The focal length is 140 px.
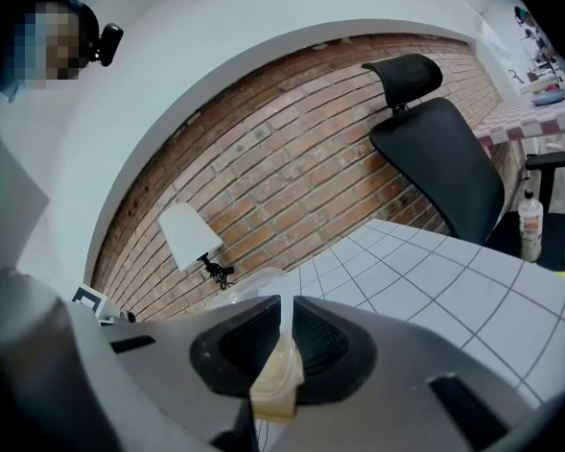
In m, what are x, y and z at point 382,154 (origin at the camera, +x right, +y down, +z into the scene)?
(0.269, -0.193, 0.322)

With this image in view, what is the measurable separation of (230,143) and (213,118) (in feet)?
0.458

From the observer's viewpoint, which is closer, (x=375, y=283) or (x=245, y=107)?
(x=375, y=283)

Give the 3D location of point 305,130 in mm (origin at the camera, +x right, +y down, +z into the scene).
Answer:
(77, -323, 437)

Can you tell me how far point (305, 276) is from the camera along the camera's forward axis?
0.393 m

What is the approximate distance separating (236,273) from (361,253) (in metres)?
0.443

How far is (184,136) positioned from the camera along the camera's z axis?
46.7 cm

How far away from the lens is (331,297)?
25.2cm

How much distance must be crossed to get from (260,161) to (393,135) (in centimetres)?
42.4

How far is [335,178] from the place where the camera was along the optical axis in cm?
45.4

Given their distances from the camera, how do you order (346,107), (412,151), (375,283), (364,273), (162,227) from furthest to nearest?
(346,107), (162,227), (412,151), (364,273), (375,283)

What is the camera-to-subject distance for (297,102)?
421 mm

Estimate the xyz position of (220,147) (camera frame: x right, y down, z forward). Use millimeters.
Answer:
(-227, -285, 467)

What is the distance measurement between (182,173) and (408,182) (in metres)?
0.867

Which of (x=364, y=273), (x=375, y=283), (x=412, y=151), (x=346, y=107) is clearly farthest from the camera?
(x=346, y=107)

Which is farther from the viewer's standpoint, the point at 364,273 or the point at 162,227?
the point at 162,227

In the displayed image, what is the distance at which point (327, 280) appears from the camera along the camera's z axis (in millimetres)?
310

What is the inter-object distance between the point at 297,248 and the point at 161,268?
2.137 ft

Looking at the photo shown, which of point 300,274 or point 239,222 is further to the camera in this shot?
point 239,222

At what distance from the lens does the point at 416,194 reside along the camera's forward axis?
1.409 ft

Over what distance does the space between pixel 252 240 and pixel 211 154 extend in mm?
353

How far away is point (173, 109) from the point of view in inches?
13.38

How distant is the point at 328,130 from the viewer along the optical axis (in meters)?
0.431
